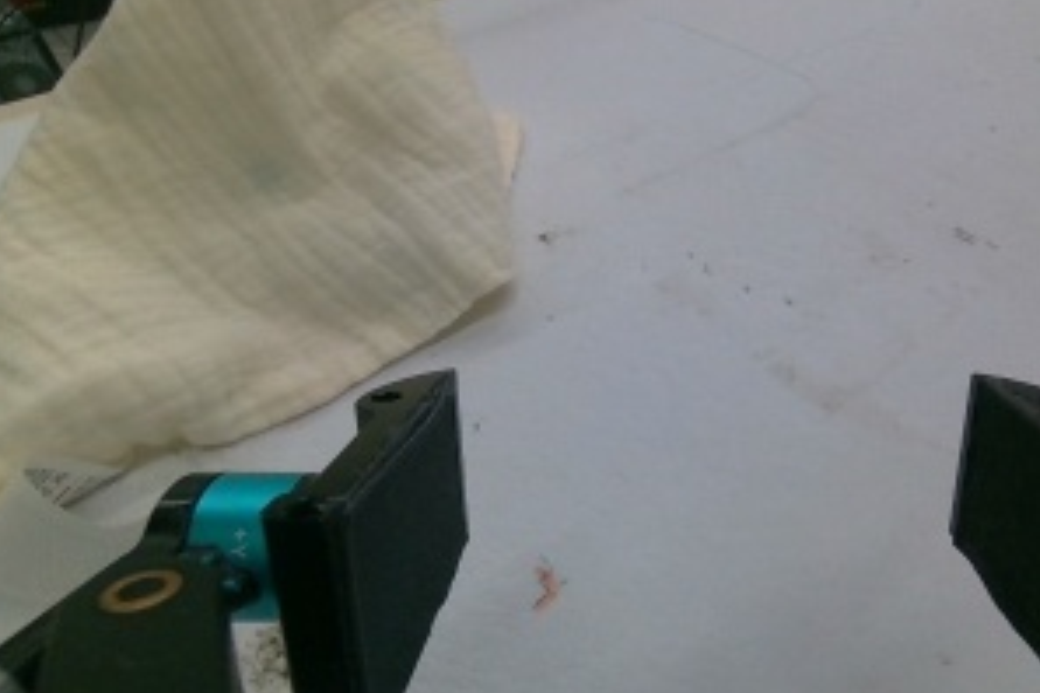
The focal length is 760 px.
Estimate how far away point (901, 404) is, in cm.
21.2
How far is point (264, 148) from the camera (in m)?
0.222
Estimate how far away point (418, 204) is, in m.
0.234
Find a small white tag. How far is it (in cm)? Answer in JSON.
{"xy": [47, 498], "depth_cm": 18.5}
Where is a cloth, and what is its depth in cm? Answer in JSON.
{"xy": [225, 229], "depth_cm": 22.2}
